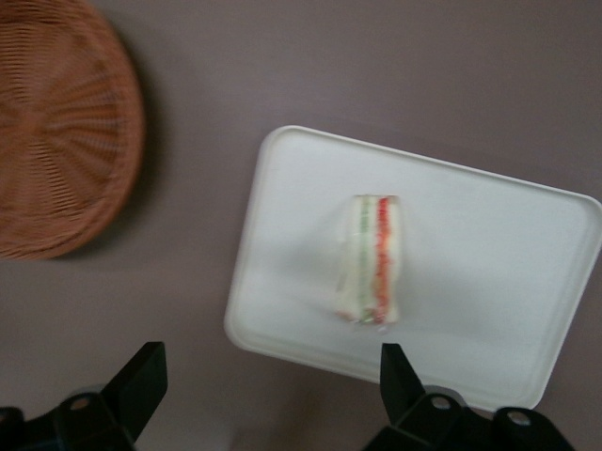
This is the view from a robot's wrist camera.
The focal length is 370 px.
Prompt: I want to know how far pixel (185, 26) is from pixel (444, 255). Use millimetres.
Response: About 380mm.

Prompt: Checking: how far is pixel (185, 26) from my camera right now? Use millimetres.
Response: I'd say 393mm.

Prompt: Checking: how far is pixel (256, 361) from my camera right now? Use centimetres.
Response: I'd estimate 44.8cm.

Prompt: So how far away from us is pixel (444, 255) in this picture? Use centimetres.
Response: About 41.0cm.

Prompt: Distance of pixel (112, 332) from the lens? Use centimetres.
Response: Pixel (112, 332) sits about 45.6cm away.

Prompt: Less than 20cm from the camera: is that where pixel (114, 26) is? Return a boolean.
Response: false

